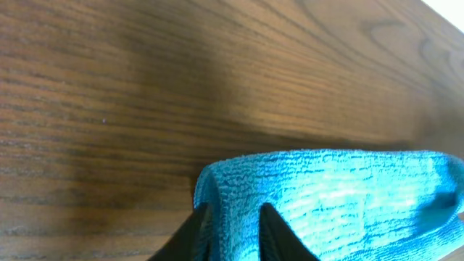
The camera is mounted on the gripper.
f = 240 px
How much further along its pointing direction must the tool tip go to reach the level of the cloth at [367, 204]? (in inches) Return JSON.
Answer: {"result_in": 2.9}
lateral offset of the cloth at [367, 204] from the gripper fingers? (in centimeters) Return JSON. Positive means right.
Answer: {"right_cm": 10.9}
